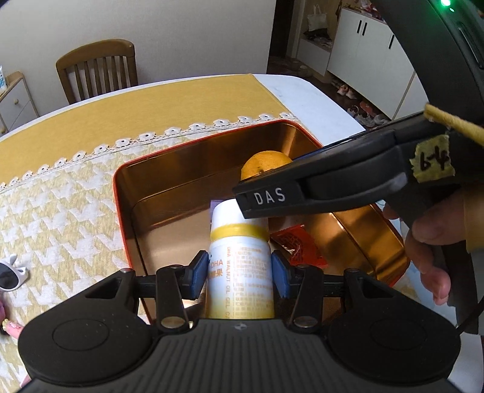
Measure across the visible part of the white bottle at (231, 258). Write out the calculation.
Actual size ≈ 3.7 cm
Endpoints: (209, 258), (270, 260)
Size in pixels = √((270 − 209)² + (260 − 258)²) = 61 px
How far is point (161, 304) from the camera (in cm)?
6.9
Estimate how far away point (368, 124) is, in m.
1.73
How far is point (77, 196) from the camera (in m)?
0.22
